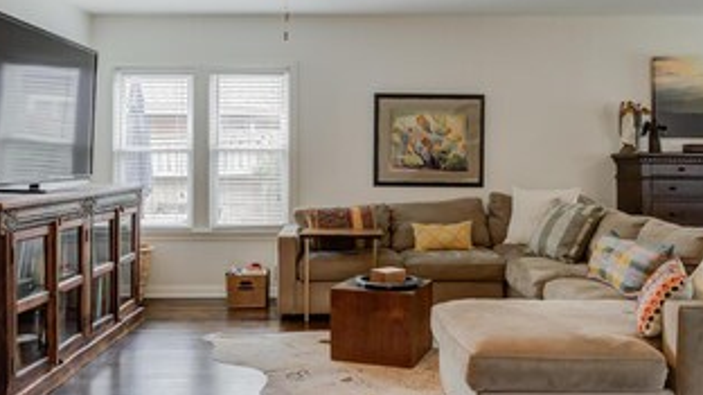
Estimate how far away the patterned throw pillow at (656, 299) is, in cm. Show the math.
Opposite edges: (681, 260), (637, 332)
Real size ≈ 37.4 cm
Size in the image = √((681 − 637)² + (332 − 260)²) = 84 px
Focal length ≈ 720 px
Distance = focal length × real size / size in the image = 720 × 37.4 / 84 = 320.6 cm
